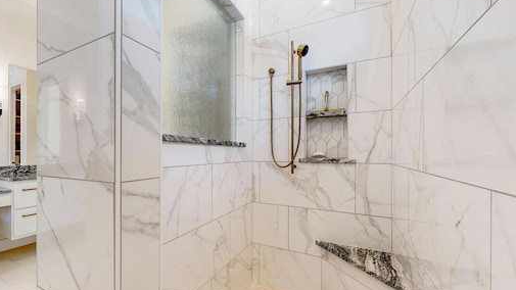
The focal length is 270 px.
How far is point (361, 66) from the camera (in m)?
1.595
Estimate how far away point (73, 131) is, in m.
0.871
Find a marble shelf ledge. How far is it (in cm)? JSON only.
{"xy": [370, 262], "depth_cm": 140.1}
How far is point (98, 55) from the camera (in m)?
0.812
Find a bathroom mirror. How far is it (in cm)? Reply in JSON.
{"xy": [22, 115], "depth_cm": 249.1}
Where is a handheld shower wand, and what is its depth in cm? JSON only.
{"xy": [299, 109], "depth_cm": 171.4}
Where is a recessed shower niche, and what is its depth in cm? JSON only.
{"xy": [327, 116], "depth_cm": 172.1}
